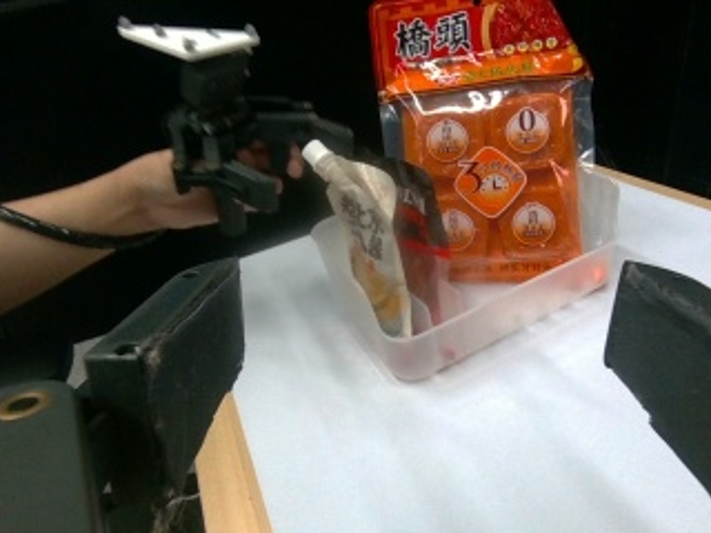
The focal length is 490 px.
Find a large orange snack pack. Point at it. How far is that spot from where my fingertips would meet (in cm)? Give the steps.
Where the fingertips would meet: at (414, 294), depth ≈ 11.2 cm
Large orange snack pack: at (481, 67), depth ≈ 41.9 cm
Ahead = object depth - fingertip depth = 41.9 - 11.2 = 30.7 cm
Right of the fingertips ≈ 8.2 cm
Down from the fingertips ≈ -17.9 cm
Total distance = √(ahead² + right² + down²) = √(30.7² + 8.2² + (-17.9)²) = 36.5 cm
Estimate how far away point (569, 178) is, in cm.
41.7
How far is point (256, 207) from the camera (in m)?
0.32
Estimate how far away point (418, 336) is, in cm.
34.0
